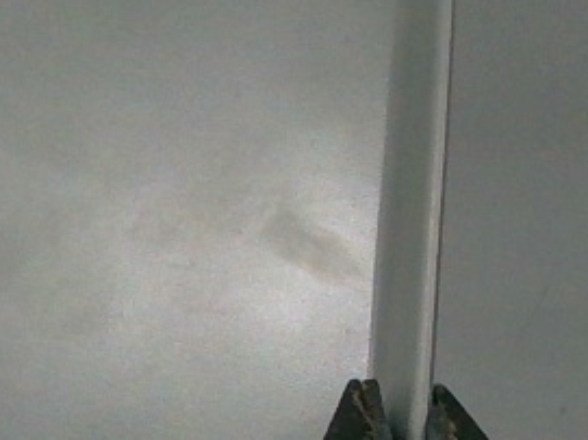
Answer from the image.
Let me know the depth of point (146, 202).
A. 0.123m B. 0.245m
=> A
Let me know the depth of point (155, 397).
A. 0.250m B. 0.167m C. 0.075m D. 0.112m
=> D
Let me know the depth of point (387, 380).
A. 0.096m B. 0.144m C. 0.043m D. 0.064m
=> A
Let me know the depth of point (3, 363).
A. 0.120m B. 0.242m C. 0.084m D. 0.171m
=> A
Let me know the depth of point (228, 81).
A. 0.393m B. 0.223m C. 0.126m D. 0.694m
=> C
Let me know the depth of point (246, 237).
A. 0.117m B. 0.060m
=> A
